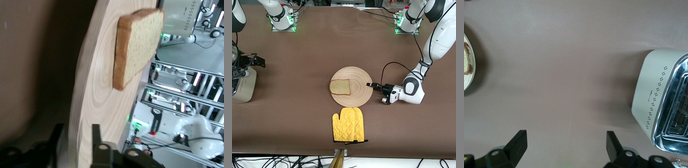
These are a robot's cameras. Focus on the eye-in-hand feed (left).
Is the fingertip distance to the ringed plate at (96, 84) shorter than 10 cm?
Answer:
yes
